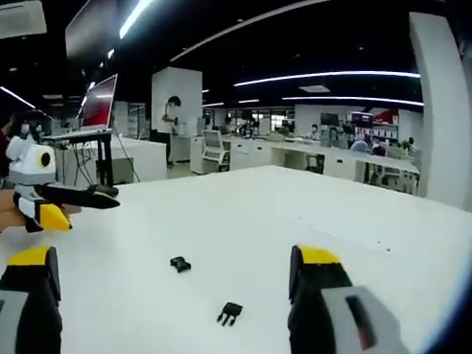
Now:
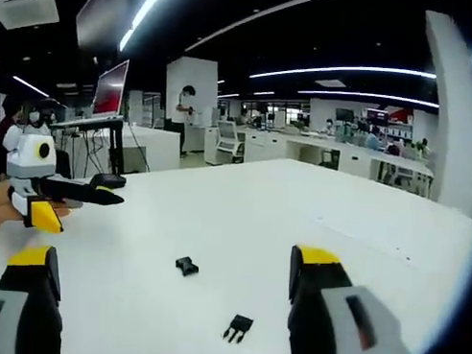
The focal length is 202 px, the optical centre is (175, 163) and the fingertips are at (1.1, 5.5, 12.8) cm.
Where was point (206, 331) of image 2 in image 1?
[201, 325]
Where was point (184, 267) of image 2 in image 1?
[178, 265]
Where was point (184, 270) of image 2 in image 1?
[178, 267]
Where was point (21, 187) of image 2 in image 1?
[27, 192]
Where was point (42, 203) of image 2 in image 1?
[50, 205]
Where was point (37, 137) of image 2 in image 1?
[39, 147]
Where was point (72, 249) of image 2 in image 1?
[72, 253]
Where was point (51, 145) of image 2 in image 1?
[51, 154]
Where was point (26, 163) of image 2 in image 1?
[29, 171]
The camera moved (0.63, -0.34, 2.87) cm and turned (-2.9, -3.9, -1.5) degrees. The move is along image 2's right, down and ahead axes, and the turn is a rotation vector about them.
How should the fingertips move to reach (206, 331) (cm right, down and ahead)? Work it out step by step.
Match in image 1: (201, 325)
Lens distortion: too large to triangulate
Depth ≈ 14.4 cm
Right of the camera ≈ 3.1 cm
Down from the camera ≈ 16.4 cm
From the fingertips = (right, down, depth) - fingertips = (3.1, 16.4, 14.4) - (1.1, 5.5, 12.8) = (2.0, 10.9, 1.6) cm
Between the fingers? no
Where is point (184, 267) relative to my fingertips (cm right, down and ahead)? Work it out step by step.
Match in image 1: (178, 265)
Lens distortion: noticeable, but triangulation still works here
Corrected for the turn = (178, 265) rotated by (2.9, 3.9, 1.5) degrees = (189, 253)
Shift in y = 253 - 267 = -14 px
Pixels from centre = 253 - 163 = 90 px
Depth = (focal length * move down - pixels from centre * move ahead) / shift = (202 * (-0.34) - 90 * 2.87) / (-14) = (-68.68 - 258.3) / (-14) = -326.98 / (-14) = 23.4 cm
Right of the camera ≈ 1.2 cm
Down from the camera ≈ 13.4 cm
From the fingertips = (right, down, depth) - fingertips = (1.2, 13.4, 23.4) - (1.1, 5.5, 12.8) = (0.1, 7.9, 10.6) cm
Between the fingers? no
